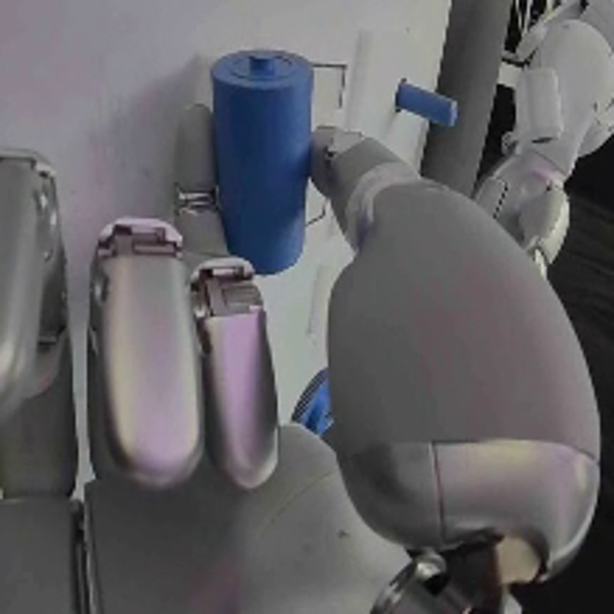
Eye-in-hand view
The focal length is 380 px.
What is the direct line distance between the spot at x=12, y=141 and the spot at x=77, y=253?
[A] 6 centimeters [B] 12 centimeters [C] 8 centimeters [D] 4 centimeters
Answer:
D
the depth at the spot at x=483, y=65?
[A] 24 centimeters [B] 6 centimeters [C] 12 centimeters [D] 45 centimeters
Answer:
D
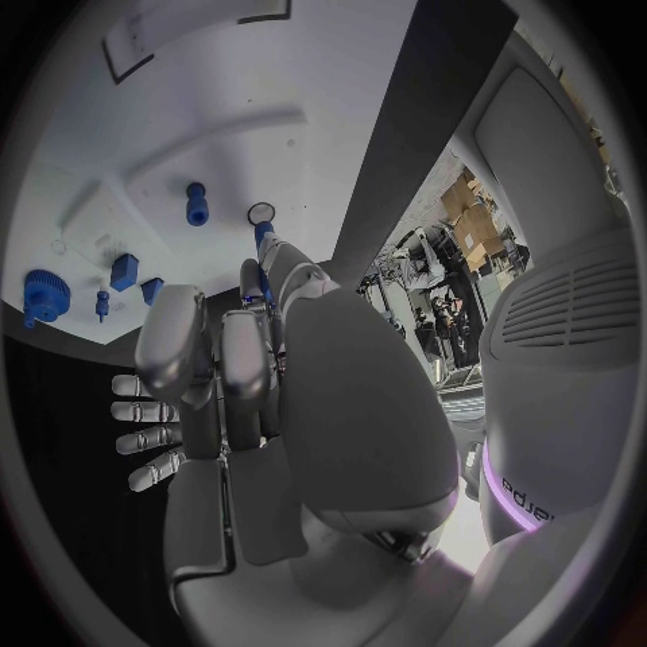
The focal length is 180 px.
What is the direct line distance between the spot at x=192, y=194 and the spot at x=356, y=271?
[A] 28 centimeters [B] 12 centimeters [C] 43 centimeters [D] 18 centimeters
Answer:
A
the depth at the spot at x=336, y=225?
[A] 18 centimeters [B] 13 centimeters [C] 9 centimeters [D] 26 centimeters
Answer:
A
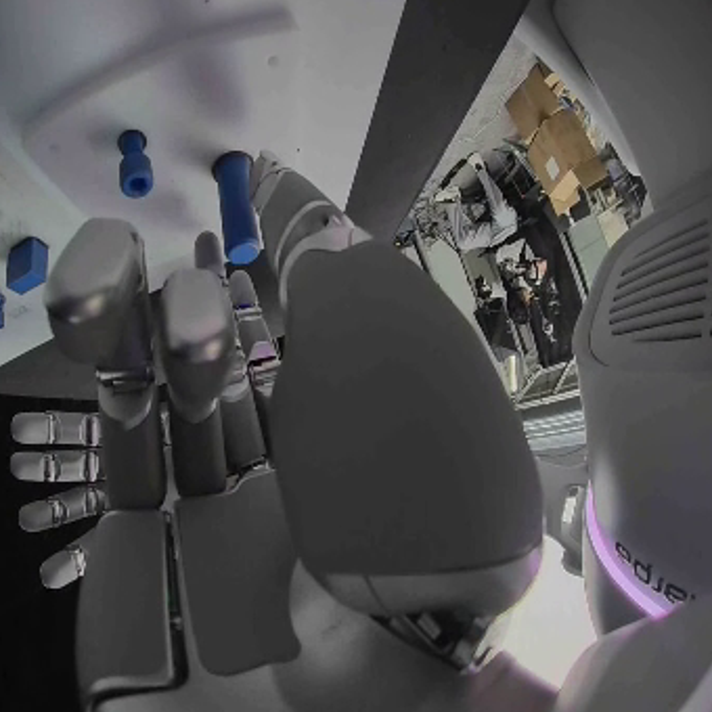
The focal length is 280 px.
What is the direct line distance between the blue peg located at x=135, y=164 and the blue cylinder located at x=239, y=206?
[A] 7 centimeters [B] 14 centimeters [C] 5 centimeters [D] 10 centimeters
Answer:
C
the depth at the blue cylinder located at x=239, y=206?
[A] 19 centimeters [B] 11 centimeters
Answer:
B
